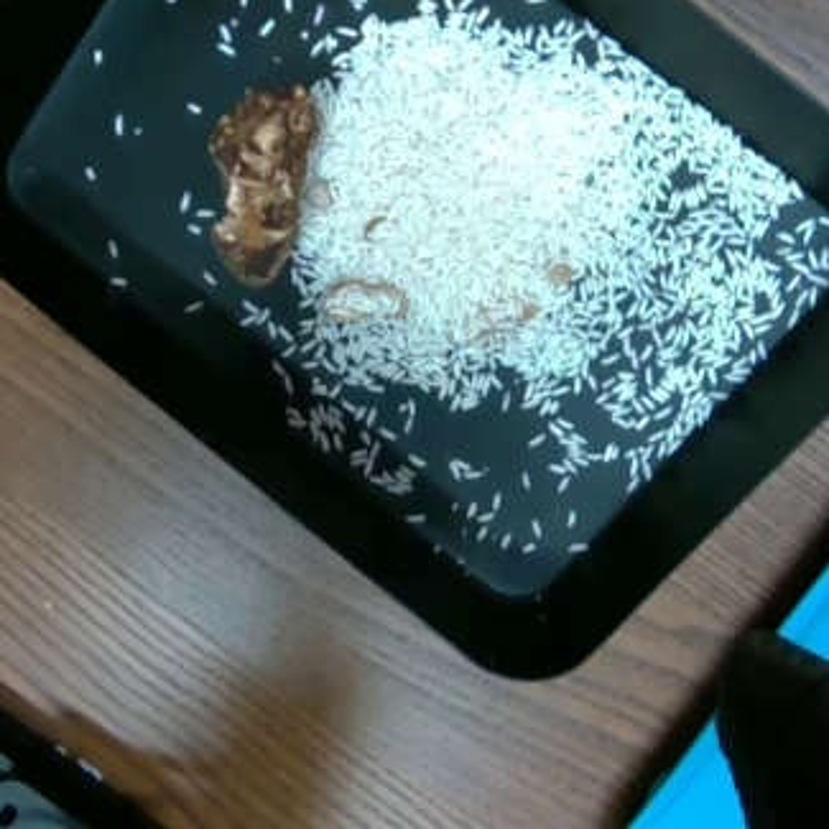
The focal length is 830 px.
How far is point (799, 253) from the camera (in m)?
0.258
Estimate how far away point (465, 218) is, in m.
0.272
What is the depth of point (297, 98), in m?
0.260
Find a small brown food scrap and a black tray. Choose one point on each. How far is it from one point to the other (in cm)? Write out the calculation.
Small brown food scrap: pixel (266, 131), depth ≈ 25.4 cm
Black tray: pixel (526, 616), depth ≈ 28.7 cm
Gap across the image ≈ 18.1 cm
Depth gap = 28.7 − 25.4 = 3.3 cm
Distance = √(gap across the image² + depth gap²) = √(18.1² + 3.3²) = 18.4 cm
